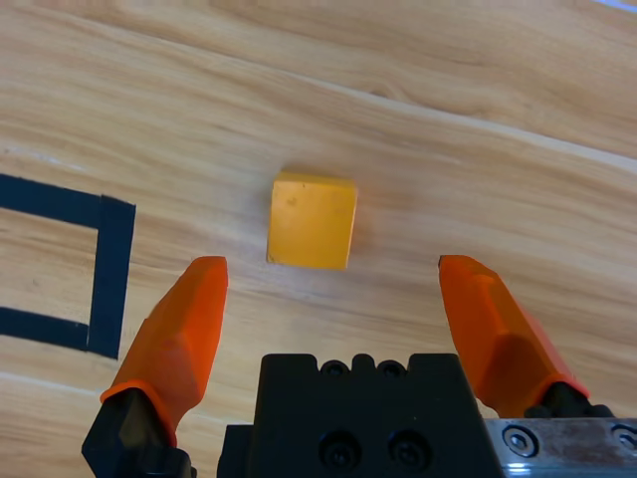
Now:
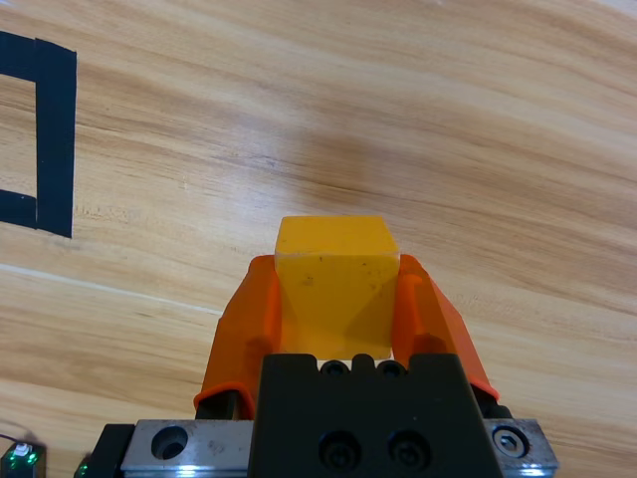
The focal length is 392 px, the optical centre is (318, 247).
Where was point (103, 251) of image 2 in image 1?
hidden
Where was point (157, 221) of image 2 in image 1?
hidden
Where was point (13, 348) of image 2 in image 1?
[53, 459]
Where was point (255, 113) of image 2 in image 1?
hidden
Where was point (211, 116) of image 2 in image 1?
[252, 256]
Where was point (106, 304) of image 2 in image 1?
hidden
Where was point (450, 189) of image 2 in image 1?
hidden
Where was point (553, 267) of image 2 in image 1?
hidden
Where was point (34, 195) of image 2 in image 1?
[87, 323]
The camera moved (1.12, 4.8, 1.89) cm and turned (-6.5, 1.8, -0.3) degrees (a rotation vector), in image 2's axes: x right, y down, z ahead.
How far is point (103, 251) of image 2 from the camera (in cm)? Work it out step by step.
Match in image 1: hidden, so can't triangulate
Estimated depth ≈ 23.3 cm
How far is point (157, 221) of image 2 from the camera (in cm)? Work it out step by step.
Match in image 1: hidden, so can't triangulate
Estimated depth ≈ 22.6 cm
